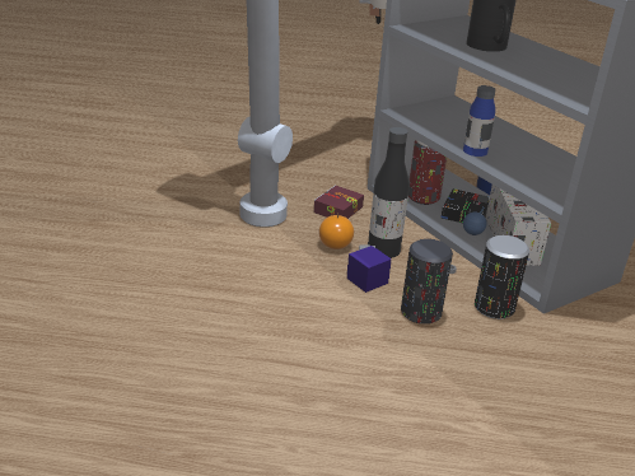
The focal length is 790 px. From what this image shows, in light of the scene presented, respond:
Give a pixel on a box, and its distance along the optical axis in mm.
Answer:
(339, 203), 1498 mm

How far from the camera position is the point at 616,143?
3.808ft

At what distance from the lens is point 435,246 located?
120.3 cm

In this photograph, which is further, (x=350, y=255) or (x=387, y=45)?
(x=387, y=45)

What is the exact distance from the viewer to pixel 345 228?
1.377 metres

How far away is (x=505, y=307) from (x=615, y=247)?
0.225 meters

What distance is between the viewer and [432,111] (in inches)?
60.14

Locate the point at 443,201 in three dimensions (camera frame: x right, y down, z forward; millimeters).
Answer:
(249, -72, 1558)

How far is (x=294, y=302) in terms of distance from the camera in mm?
1264

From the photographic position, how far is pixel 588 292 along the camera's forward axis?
132.6 centimetres

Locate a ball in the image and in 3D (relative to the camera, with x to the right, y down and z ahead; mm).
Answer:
(475, 223), at (285, -26, 1425)

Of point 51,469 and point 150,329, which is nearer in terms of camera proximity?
point 51,469

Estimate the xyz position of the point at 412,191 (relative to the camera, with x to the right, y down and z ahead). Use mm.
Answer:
(186, -90, 1536)

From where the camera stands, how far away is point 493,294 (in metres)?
1.233

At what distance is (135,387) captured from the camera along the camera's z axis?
1.072 meters

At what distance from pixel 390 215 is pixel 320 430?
452 mm

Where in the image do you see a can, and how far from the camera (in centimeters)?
(502, 276), 121.3 centimeters

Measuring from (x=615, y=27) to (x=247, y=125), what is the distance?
0.628 m

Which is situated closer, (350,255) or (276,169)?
(350,255)

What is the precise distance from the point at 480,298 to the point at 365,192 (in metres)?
0.426
